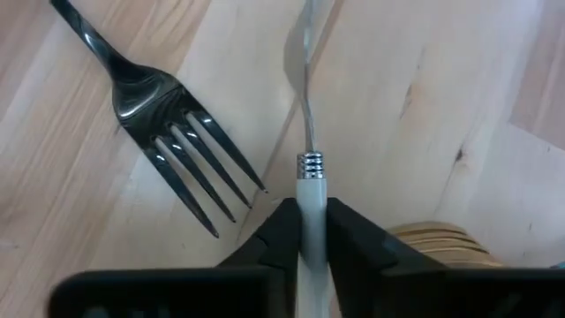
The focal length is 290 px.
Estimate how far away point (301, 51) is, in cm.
9.8
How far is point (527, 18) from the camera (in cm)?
11.0
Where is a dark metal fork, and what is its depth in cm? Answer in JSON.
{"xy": [154, 101], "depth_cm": 9.0}
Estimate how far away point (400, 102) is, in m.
0.103
